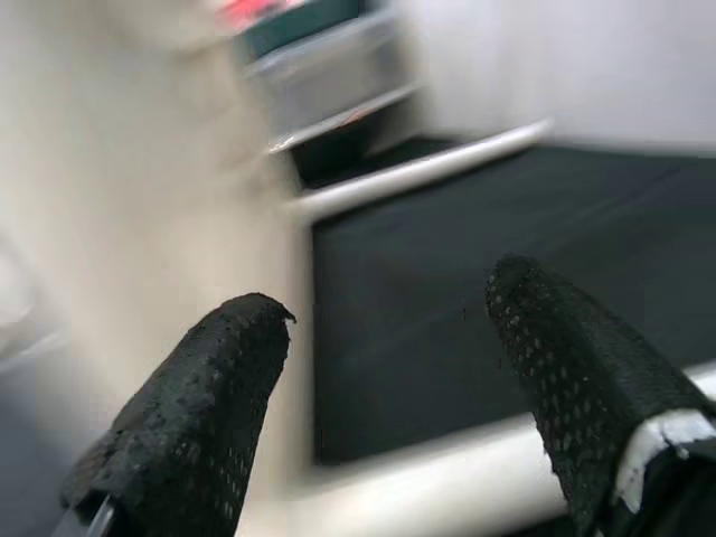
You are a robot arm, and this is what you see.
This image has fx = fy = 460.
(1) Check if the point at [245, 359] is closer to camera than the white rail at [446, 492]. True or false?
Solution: True
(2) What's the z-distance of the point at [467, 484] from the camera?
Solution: 200mm
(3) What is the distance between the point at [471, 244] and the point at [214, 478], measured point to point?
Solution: 410mm
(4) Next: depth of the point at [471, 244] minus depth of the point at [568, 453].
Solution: 379mm
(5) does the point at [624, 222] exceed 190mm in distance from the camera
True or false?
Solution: True
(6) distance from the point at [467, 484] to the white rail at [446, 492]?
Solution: 10mm
